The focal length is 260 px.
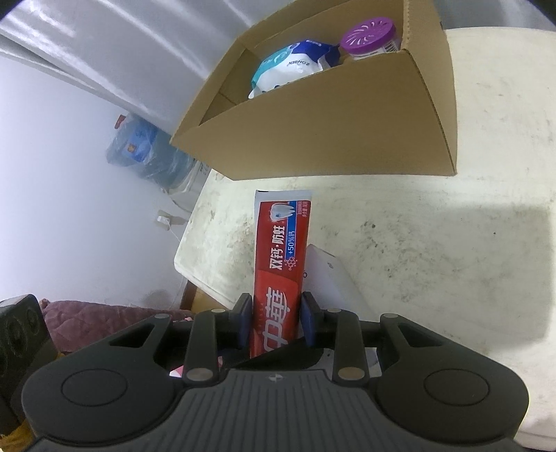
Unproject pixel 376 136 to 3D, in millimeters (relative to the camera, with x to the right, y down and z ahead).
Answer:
(66, -61, 148)

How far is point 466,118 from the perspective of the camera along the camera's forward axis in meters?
0.145

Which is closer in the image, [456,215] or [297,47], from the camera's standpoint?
[456,215]

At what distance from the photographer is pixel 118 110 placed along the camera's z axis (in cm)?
86.3

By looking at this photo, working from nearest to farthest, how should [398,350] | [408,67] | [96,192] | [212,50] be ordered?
[398,350]
[408,67]
[212,50]
[96,192]

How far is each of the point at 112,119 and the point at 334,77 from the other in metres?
1.117

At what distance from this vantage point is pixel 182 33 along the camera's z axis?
1.378ft

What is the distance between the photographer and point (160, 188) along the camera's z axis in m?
1.153

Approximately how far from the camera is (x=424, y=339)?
0.067 m

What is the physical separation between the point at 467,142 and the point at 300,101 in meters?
0.128

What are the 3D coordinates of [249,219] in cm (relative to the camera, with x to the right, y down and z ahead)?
(-2.8, -1.4, 29.9)

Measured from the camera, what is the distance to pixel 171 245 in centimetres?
128.5

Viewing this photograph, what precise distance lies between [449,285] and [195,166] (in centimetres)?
111.7

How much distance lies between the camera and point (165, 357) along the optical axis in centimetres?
6.8

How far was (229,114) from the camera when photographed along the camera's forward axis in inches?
7.30

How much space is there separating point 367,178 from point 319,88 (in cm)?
9.7

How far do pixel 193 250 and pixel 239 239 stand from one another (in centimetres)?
11.0

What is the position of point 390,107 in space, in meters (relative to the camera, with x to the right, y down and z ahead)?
(0.063, -0.067, 0.118)

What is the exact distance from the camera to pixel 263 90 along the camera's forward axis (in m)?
0.314

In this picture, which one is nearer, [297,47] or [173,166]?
[297,47]

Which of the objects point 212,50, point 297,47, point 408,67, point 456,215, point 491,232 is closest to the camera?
point 408,67

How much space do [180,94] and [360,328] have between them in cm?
74.9

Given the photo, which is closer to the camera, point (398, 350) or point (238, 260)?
point (398, 350)
